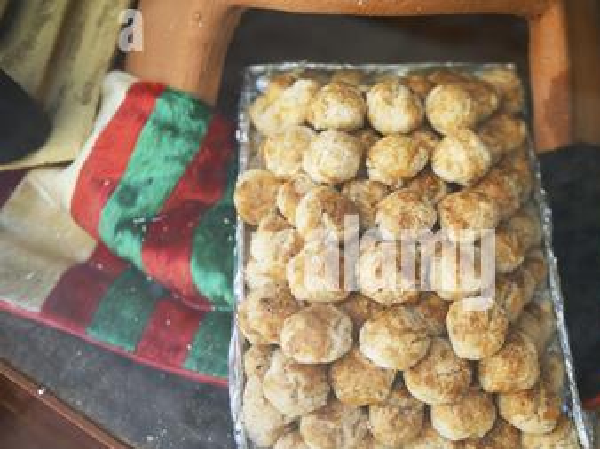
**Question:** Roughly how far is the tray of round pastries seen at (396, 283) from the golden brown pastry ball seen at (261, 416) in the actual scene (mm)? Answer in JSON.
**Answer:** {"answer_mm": 162}

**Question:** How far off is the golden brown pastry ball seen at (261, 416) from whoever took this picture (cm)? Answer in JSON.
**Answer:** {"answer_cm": 102}

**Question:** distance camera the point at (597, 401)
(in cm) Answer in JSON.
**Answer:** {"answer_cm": 111}

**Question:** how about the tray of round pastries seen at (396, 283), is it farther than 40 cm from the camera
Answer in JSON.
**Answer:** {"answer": true}

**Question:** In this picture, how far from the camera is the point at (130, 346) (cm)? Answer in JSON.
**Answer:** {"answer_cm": 110}

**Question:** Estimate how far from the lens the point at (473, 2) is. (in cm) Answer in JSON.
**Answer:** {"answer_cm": 106}

